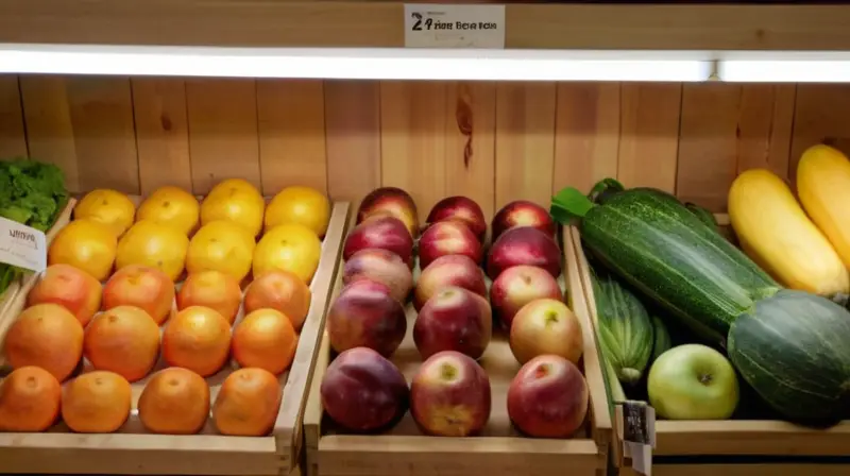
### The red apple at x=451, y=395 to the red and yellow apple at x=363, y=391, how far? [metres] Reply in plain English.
Just about 0.08 m.

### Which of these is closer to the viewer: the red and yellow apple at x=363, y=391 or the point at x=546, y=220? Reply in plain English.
The red and yellow apple at x=363, y=391, by the look of it.

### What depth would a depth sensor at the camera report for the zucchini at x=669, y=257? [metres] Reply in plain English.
1.40 m.

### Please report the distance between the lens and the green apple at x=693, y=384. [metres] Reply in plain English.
Roughly 1.27 m from the viewpoint.

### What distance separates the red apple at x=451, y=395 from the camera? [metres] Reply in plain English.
The depth is 1.23 m.

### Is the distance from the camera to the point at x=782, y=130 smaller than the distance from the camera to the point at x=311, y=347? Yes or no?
no

